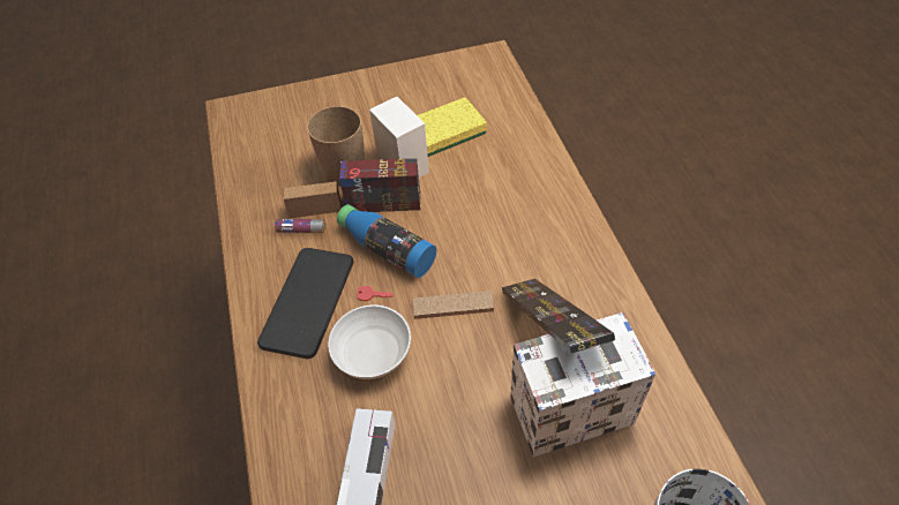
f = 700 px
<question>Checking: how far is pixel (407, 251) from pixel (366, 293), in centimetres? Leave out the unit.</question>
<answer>7.7</answer>
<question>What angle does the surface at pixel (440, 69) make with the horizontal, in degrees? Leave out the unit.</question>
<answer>0</answer>
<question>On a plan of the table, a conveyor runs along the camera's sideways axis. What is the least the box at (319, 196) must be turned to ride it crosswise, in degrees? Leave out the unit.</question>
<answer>85</answer>
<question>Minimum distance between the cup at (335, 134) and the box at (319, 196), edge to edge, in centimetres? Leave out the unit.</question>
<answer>2.3</answer>
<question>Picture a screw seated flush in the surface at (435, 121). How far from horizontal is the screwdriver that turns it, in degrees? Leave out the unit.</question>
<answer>90</answer>
